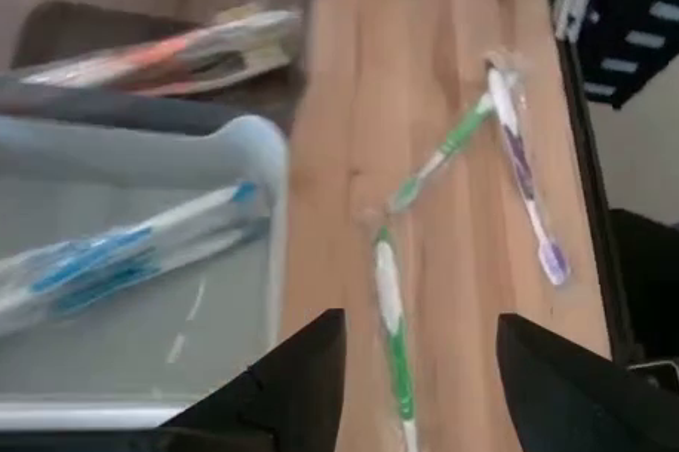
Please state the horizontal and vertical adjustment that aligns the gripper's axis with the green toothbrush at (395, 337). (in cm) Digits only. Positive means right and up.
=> [-0.1, -9.8]
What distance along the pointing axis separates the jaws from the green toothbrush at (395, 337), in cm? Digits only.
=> 16.3
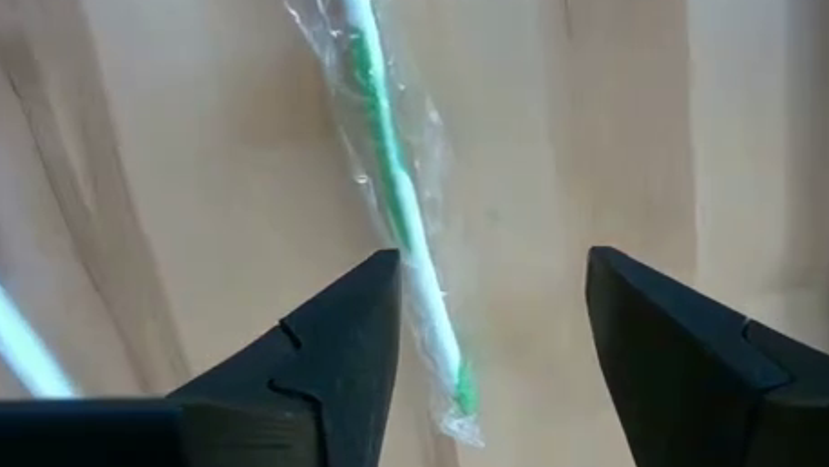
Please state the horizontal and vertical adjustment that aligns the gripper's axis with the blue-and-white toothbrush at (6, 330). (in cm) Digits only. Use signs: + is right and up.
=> [-13.0, -3.8]
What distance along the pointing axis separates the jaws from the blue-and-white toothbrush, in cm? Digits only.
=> 3.6
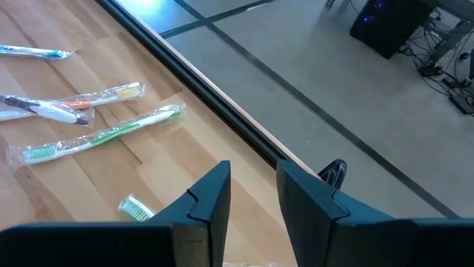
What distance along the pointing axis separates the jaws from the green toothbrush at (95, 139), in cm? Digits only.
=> 18.1
